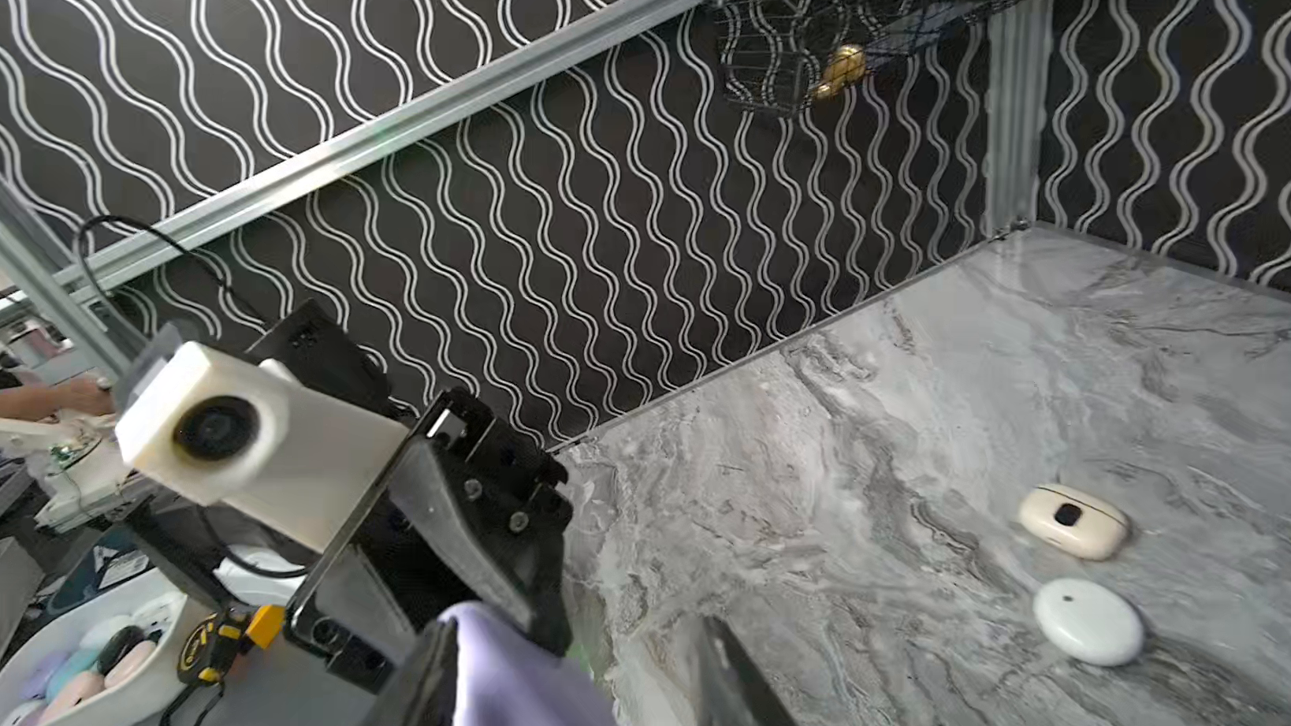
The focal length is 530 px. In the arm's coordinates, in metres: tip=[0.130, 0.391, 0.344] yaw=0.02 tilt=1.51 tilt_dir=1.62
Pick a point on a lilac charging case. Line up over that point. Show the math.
Lilac charging case: pixel (524, 713)
Where the gripper would land: (607, 718)
Gap right in the image ≈ -0.015 m
Gap up in the image ≈ 0.000 m
Image right, in the arm's axes = (cos(yaw), sin(yaw)) = (cos(0.02), sin(0.02)) = (1.000, 0.020)
Image up, in the arm's axes = (-sin(yaw), cos(yaw)) = (-0.020, 1.000)
Move = gap right × image right + gap up × image up = -0.015 × (1.000, 0.020) + 0.000 × (-0.020, 1.000) = (-0.015, 0.000) m
Target = tip + move = (0.130, 0.391) + (-0.015, 0.000) = (0.115, 0.391) m
Length of the move = √((-0.015)² + 0.000²) = 0.015 m
Lined up before the move (within 0.02 m)? 0.015 < 0.02, so yes
